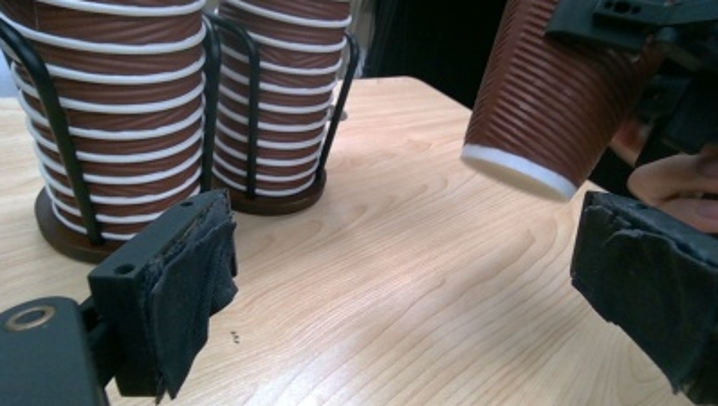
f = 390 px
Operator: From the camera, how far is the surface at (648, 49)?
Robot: 16 centimetres.
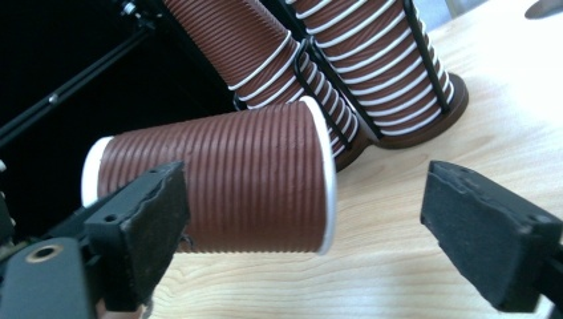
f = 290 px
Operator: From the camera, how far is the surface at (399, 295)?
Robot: 19 centimetres.
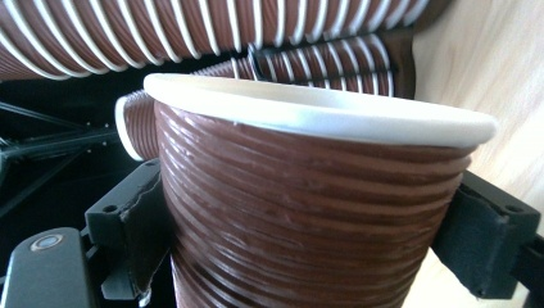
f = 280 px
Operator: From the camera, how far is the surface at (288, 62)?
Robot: 23 centimetres.
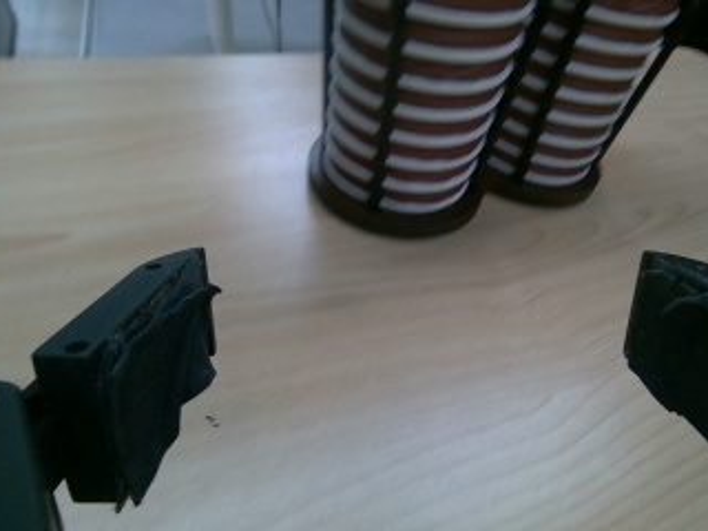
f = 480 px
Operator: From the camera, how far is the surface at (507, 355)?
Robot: 22 centimetres.
